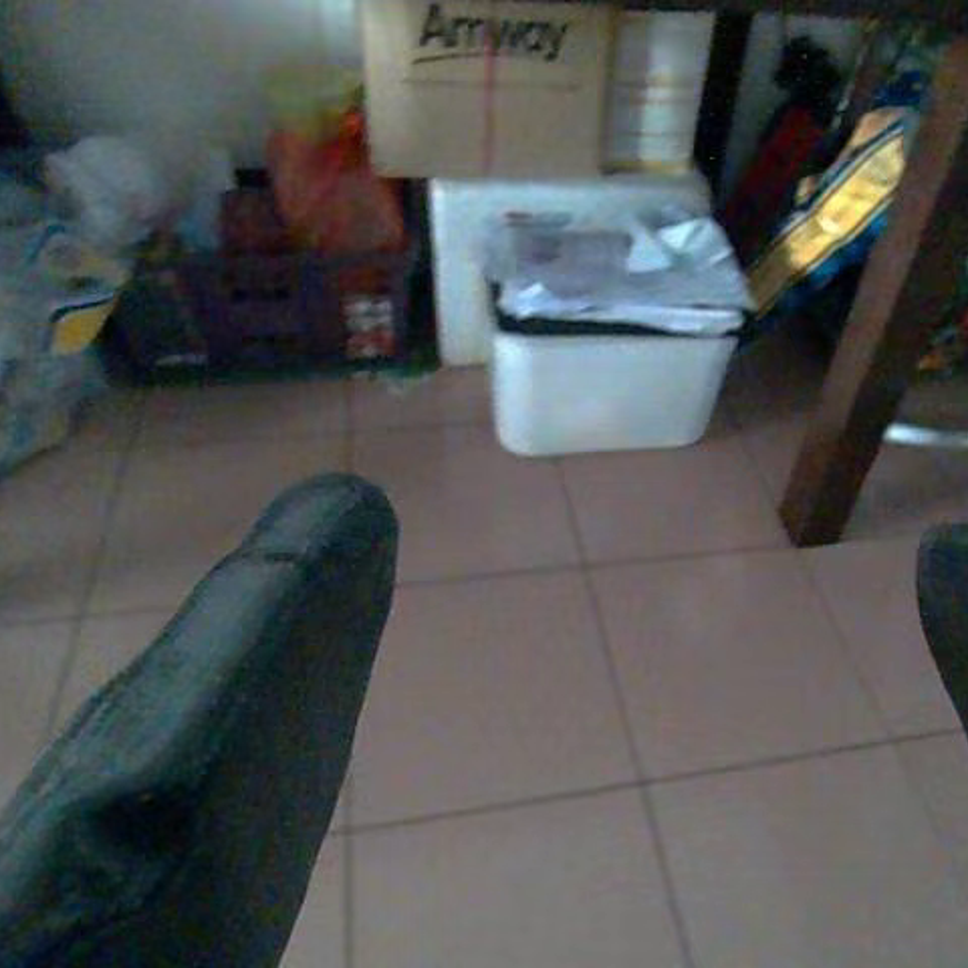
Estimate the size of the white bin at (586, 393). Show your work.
Physical span ~ 28.0 cm
Opposite edges: (493, 391), (717, 397)
Span in pixels = sqrt((717 - 493)**2 + (397 - 391)**2) = 224 px
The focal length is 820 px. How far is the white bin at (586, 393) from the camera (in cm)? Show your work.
Distance from the camera = focal length * physical span / span in pixels = 820 * 28.0 / 224 = 102.5 cm
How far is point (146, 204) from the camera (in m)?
0.949
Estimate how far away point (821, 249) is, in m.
1.011
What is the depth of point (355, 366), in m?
1.133
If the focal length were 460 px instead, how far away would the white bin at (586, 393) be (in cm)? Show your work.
Distance from the camera = focal length * physical span / span in pixels = 460 * 28.0 / 224 = 57.5 cm
